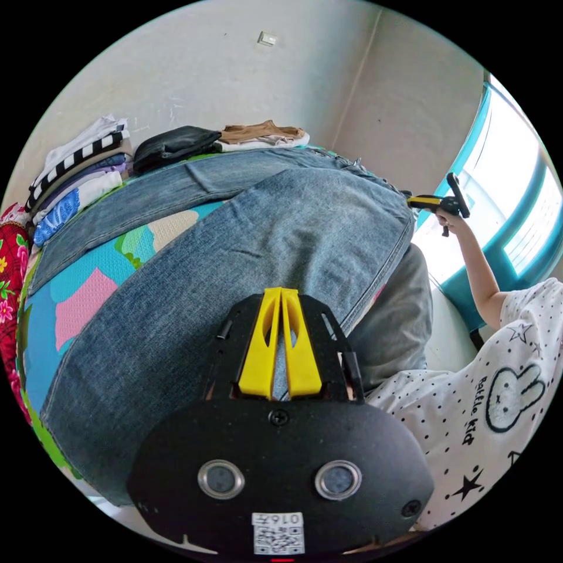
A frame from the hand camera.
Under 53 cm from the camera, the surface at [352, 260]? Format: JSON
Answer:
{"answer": true}
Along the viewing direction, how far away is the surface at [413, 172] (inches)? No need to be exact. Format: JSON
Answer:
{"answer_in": 42}
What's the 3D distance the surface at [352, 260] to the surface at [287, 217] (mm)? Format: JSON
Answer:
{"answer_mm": 132}
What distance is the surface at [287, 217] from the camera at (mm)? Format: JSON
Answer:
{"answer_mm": 271}
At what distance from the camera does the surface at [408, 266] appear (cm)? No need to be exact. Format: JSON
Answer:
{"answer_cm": 38}
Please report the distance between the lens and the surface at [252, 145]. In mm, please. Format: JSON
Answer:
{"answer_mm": 564}
